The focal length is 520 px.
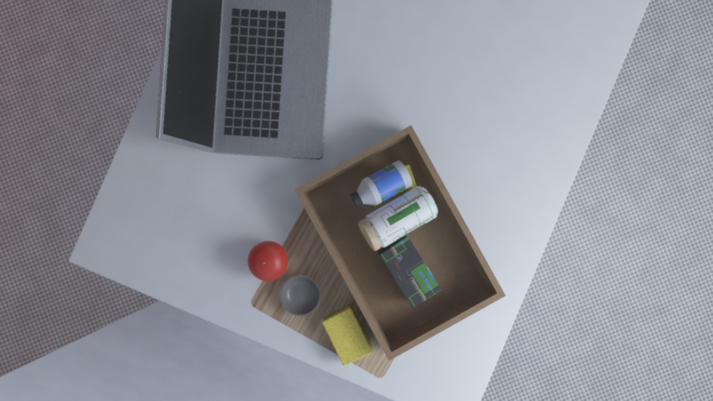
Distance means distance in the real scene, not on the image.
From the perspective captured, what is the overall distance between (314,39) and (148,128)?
1.291 feet

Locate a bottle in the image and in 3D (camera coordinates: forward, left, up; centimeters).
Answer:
(382, 184), at (97.4, -4.9, 2.9)

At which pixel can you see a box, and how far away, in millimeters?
(409, 270), 999 millimeters

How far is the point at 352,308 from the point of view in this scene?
1.075 metres

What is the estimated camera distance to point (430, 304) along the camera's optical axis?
1073 millimetres

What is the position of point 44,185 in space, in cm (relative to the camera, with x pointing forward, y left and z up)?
(192.3, 116.1, 5.5)

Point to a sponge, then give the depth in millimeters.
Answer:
(347, 335), 1037 millimeters

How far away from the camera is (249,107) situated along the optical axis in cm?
106.7

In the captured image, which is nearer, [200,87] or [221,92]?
[200,87]

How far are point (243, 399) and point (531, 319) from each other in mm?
1105

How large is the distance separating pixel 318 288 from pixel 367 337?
0.479ft

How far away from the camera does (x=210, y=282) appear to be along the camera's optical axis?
1.074 m

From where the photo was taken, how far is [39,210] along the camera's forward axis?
1922 mm

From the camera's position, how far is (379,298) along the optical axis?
42.23 inches

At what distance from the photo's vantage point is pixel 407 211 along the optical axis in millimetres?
971

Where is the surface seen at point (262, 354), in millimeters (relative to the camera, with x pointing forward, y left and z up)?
(1773, 321, -529)

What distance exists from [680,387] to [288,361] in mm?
1462

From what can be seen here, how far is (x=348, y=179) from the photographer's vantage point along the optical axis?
107.6 centimetres

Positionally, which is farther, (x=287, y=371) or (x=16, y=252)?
(x=16, y=252)

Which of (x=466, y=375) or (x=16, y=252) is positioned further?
(x=16, y=252)

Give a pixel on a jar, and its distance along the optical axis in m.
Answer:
[398, 218], 0.968 m
